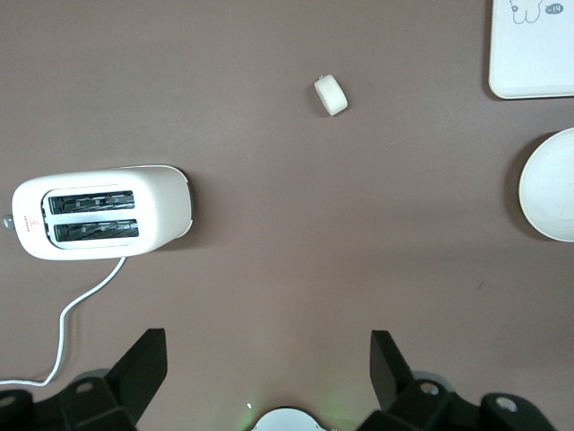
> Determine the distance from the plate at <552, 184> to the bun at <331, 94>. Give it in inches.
Approximately 16.7 inches.
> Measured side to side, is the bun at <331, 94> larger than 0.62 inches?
Yes.
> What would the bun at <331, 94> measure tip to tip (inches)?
Around 2.6 inches, longest side.
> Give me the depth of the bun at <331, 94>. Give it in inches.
Approximately 22.7 inches.
